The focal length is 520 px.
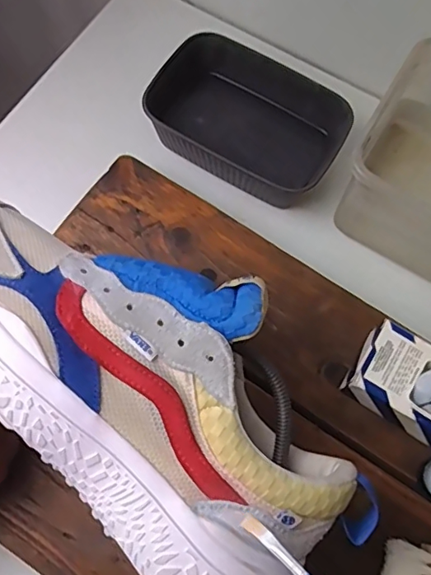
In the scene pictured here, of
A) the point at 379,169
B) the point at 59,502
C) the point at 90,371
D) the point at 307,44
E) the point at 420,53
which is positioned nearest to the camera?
the point at 90,371

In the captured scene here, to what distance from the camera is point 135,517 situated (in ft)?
0.834

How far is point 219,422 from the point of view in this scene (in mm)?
265

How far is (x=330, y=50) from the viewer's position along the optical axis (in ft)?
1.735

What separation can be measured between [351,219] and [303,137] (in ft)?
0.342

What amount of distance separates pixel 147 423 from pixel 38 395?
2.18 inches

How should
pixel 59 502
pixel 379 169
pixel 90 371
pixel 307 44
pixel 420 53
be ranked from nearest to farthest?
pixel 90 371 < pixel 59 502 < pixel 420 53 < pixel 379 169 < pixel 307 44

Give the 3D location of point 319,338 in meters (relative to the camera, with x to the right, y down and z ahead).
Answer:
(0.078, 0.039, 0.393)

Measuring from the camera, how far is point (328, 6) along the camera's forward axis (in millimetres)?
497

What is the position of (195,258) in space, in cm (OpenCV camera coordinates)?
(-1.6, -2.3, 41.3)

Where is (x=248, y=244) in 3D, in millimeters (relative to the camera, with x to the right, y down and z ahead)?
(26, -34, 415)

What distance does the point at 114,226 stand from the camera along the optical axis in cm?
41.9

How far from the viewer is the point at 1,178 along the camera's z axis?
526 millimetres

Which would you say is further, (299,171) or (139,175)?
(299,171)

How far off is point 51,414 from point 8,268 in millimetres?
81

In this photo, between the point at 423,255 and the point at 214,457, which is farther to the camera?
the point at 423,255

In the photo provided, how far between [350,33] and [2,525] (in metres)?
0.511

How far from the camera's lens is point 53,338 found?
26.3 cm

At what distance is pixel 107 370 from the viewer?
266 mm

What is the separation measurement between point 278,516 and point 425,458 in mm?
151

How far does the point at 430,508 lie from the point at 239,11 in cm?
48.6

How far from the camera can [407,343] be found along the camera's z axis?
1.180 feet

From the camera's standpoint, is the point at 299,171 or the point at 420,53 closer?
the point at 420,53
